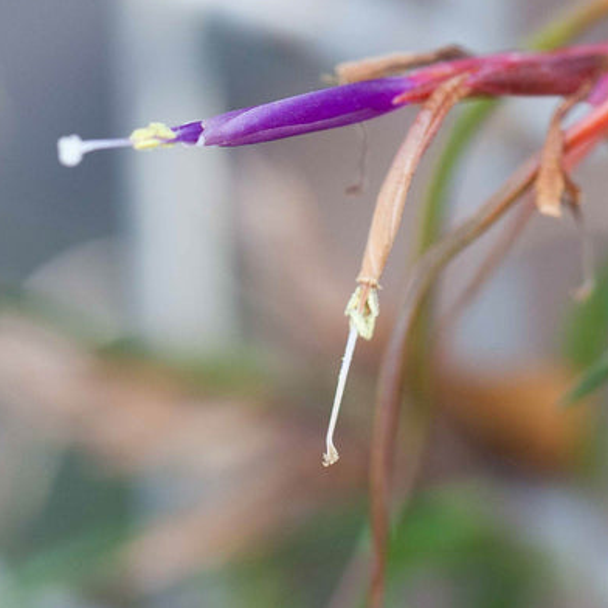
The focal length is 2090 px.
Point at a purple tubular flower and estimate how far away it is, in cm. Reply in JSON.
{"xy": [259, 118], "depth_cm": 18.6}
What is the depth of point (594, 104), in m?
0.207
